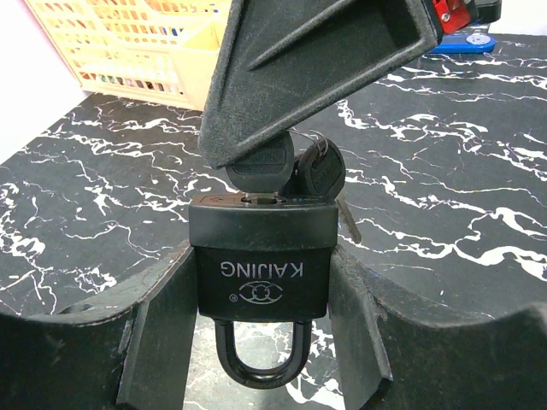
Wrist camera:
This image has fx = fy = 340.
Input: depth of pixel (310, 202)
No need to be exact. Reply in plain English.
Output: 125 mm.
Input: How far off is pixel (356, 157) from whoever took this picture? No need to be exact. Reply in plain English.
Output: Roughly 356 mm.
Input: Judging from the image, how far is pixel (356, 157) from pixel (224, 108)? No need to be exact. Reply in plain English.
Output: The distance is about 265 mm.
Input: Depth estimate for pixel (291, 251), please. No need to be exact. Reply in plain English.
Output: Approximately 122 mm.
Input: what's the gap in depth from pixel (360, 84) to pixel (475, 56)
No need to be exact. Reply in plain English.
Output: 335 mm more distance.
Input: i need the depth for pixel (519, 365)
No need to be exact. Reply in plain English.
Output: 38 mm, roughly.
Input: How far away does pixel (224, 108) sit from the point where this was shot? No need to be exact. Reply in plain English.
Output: It's 115 mm away.
